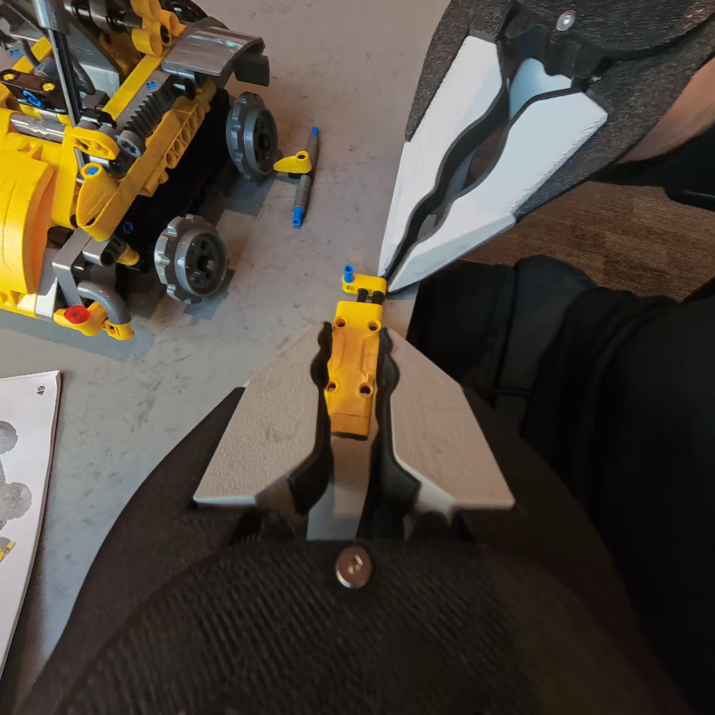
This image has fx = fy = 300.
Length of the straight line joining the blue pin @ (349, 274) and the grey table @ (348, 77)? approx 169 millimetres
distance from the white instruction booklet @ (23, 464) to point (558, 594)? Roughly 196 millimetres in a straight line.
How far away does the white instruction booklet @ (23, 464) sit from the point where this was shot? I'd estimate 130 millimetres.
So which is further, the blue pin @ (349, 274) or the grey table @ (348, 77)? The grey table is farther.
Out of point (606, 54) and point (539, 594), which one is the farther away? Point (606, 54) is deeper.
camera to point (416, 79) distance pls I'd say 215 millimetres.
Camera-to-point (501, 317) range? About 271 millimetres from the camera.
